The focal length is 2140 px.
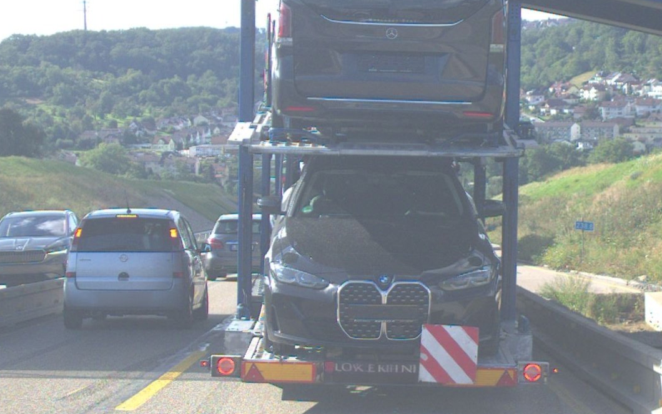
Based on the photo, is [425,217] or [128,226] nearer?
[425,217]

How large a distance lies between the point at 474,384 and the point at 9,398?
4008mm

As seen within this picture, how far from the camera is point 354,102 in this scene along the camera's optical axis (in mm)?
16207

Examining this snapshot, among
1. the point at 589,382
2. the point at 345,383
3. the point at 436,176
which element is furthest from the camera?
the point at 589,382

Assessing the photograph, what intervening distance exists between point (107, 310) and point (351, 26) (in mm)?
11898

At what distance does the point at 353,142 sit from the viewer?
16.8 meters

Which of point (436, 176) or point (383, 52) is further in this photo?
point (436, 176)

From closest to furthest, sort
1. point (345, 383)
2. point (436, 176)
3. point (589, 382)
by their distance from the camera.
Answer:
point (345, 383)
point (436, 176)
point (589, 382)

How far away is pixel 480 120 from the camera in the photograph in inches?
635

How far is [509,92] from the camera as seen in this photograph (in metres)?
16.2

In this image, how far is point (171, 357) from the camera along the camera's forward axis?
22.4 m

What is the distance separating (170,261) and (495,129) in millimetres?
10718

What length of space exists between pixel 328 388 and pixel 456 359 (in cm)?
101

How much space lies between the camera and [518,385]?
1578 cm

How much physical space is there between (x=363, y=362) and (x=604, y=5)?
1819 centimetres

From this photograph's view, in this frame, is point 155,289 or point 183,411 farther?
point 155,289

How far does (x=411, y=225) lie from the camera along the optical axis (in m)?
16.3

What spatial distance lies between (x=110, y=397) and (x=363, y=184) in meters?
2.95

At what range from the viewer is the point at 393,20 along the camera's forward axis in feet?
53.1

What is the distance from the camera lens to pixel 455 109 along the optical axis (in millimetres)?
16143

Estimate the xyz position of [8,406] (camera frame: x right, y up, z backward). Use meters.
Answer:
(-2.52, -1.55, -16.70)

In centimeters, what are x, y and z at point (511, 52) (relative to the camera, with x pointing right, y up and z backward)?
(137, 116, -1619)

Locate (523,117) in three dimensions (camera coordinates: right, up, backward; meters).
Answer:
(1.51, 0.70, -16.75)
